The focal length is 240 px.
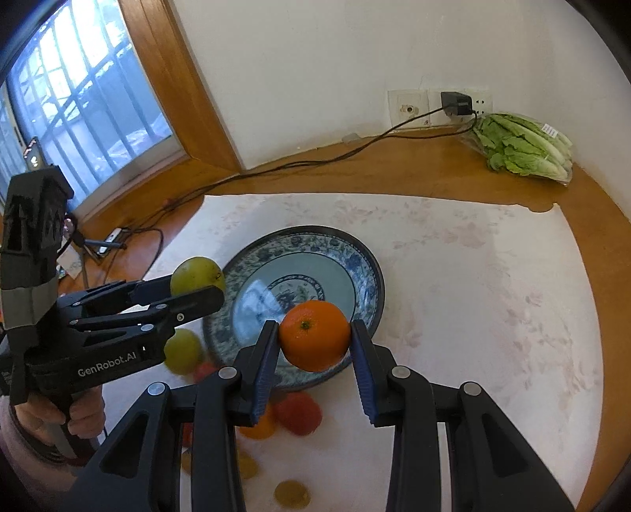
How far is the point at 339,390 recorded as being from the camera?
0.554ft

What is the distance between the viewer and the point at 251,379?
74 mm

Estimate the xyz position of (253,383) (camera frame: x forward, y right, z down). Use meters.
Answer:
(0.073, -0.021, 0.040)

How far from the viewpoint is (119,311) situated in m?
0.147

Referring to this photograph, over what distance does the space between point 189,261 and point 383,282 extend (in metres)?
0.156

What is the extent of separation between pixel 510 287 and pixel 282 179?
0.384 m

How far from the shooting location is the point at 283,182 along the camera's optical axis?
407mm

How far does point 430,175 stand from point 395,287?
21.2 centimetres

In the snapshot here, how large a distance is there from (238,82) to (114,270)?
467 millimetres

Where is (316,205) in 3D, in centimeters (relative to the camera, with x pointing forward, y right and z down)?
(33.0, 0.0, -8.2)

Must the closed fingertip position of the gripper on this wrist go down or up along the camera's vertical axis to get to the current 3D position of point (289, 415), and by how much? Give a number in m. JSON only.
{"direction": "down", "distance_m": 0.064}

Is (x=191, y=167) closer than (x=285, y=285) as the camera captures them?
No

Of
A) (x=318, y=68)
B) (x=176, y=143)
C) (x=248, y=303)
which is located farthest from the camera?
(x=176, y=143)

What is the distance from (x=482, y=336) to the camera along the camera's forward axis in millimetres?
158

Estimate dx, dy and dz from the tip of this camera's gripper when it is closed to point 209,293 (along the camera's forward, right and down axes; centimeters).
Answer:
(1.9, -7.1, -1.8)

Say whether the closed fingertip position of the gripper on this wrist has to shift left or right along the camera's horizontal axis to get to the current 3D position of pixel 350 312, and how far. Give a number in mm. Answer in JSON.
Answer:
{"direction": "right", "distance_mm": 28}

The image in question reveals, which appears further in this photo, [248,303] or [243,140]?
[243,140]

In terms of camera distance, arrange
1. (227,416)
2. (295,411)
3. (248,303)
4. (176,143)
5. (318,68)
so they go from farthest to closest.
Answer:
(176,143) > (318,68) > (248,303) > (295,411) > (227,416)

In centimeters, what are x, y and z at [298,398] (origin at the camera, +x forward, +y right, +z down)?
(14.6, -1.2, 9.0)

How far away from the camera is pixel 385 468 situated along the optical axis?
120mm

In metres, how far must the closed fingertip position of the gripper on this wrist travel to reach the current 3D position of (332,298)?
0.090

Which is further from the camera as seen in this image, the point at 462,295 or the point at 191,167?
the point at 191,167

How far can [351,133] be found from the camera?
44.7 cm

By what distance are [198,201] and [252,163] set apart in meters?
0.141

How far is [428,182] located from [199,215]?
1.267 ft

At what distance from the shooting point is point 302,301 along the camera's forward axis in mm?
224

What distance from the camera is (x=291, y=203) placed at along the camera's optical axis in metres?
0.351
